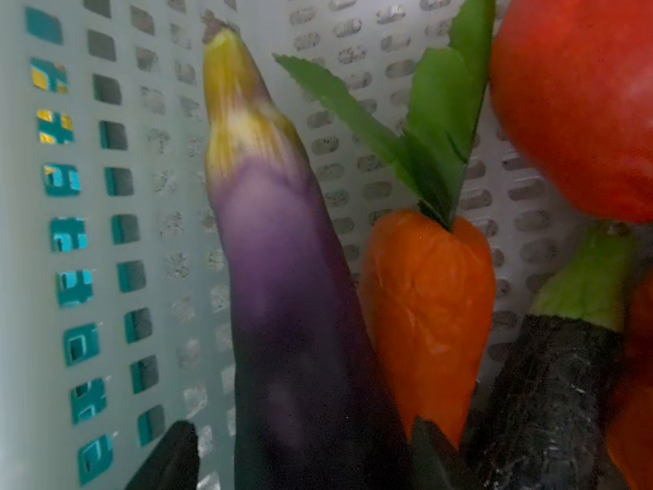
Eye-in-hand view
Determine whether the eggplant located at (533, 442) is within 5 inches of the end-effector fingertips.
Yes.

